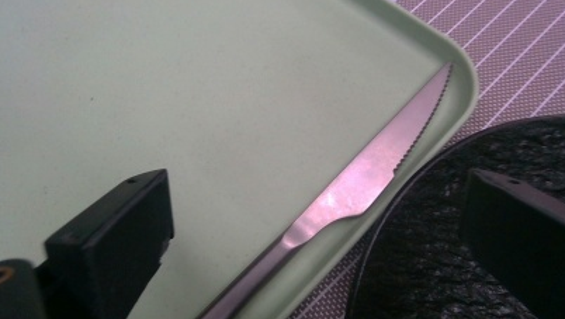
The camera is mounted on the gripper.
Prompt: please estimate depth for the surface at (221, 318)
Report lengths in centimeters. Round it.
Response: 13 cm

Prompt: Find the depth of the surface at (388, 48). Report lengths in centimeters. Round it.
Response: 18 cm

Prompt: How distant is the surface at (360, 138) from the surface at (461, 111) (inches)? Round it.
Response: 2 in

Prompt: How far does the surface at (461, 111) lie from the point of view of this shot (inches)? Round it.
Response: 6 in

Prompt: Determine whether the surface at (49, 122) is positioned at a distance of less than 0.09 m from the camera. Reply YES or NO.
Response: NO

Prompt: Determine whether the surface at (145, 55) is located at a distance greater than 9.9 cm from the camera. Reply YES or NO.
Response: YES

